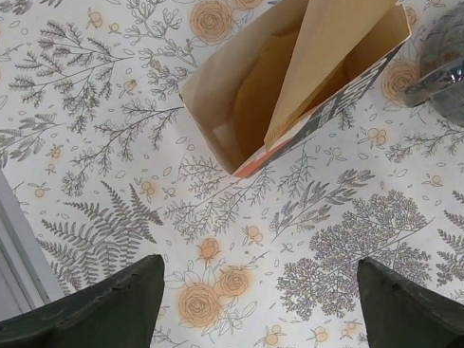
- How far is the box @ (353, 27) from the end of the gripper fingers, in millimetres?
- 118 millimetres.
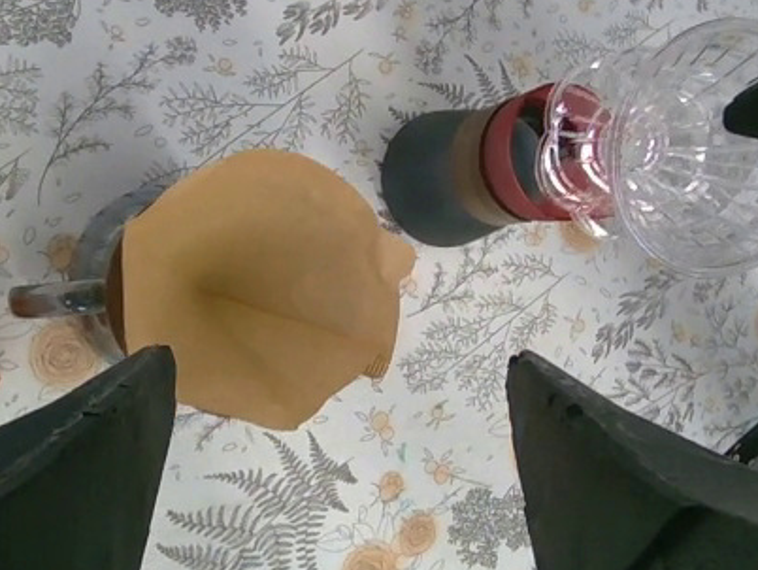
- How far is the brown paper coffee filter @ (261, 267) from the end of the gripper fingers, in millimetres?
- 175 millimetres.
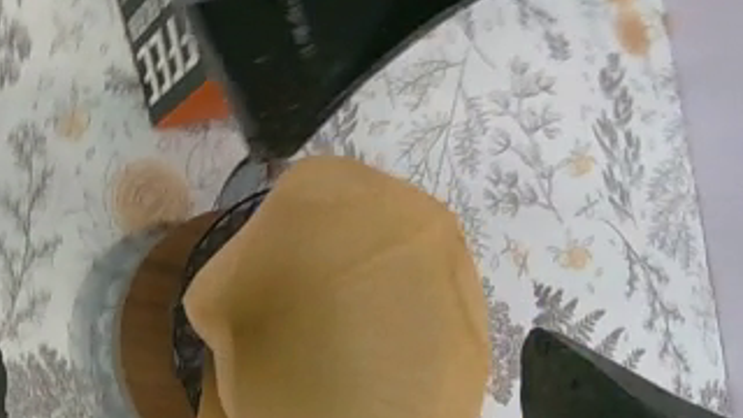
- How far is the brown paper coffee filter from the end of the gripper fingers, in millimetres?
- 165 millimetres.
